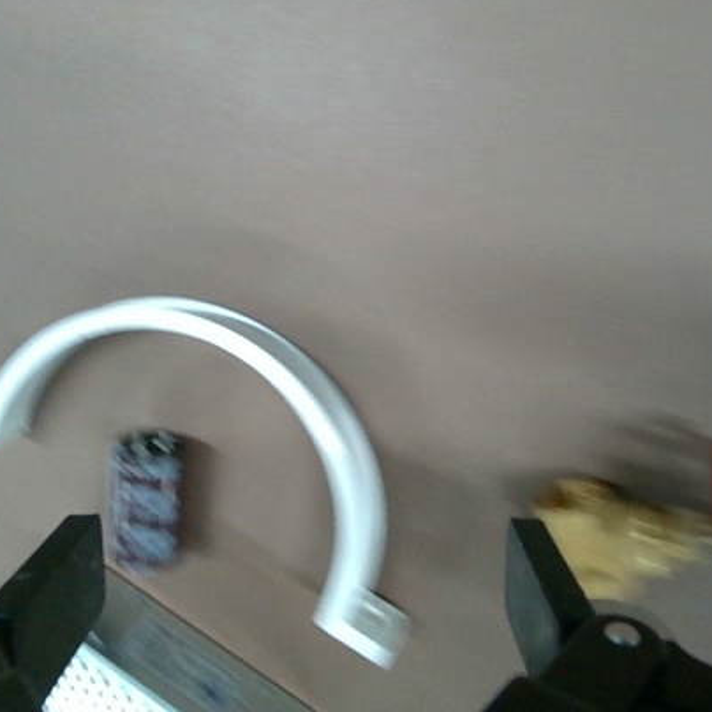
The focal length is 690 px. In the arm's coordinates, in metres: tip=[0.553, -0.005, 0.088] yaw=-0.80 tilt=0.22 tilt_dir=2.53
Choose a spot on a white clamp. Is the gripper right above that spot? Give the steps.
White clamp: at (307, 413)
Spot straight below the gripper: (372, 435)
Error right in the image ≈ -0.019 m
Error up in the image ≈ 0.014 m
Image right, in the arm's axes = (cos(yaw), sin(yaw)) = (cos(-0.80), sin(-0.80)) = (0.697, -0.717)
Image up, in the arm's axes = (-sin(yaw), cos(yaw)) = (0.717, 0.697)
Move = error right * image right + error up * image up = -0.019 * (0.697, -0.717) + 0.014 * (0.717, 0.697) = (-0.003, 0.023) m
New position = tip + move = (0.553, -0.005) + (-0.003, 0.023) = (0.550, 0.018) m
Distance to move = sqrt((-0.003)^2 + 0.023^2) = 0.023 m
Lined up (within 0.02 m)? 0.023 >= 0.02, so no
